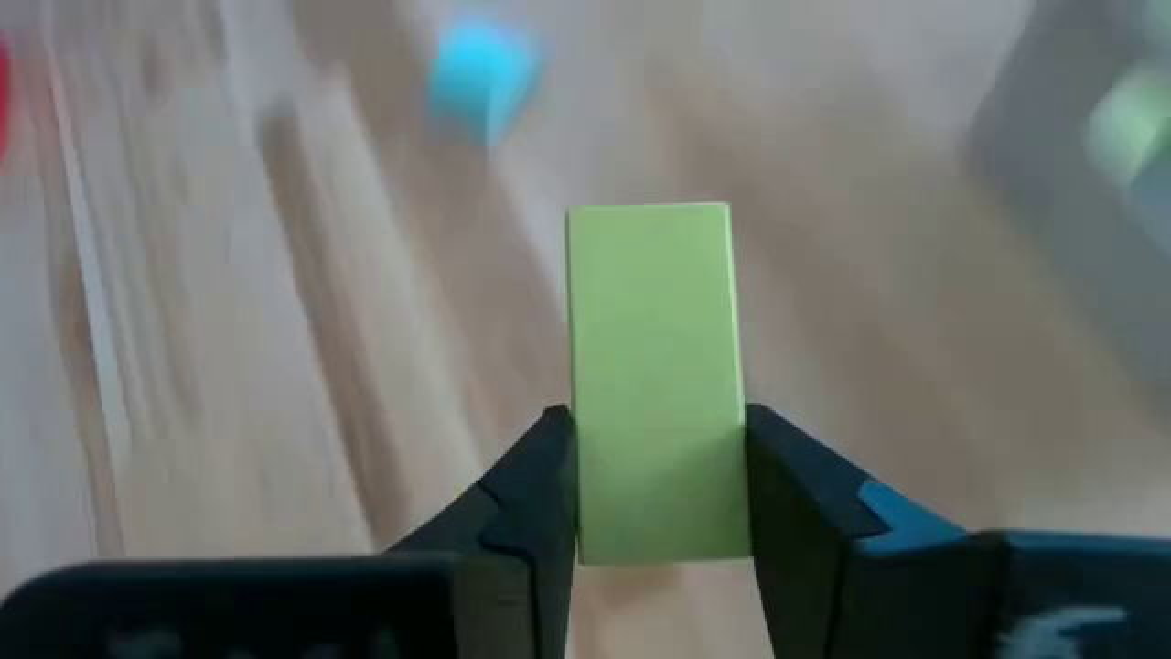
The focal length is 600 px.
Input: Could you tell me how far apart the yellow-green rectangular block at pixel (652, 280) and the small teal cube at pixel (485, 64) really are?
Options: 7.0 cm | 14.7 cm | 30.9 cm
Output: 14.7 cm
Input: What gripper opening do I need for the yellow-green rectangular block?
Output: 2.9 cm
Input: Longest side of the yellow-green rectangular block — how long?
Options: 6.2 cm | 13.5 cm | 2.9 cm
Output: 6.2 cm
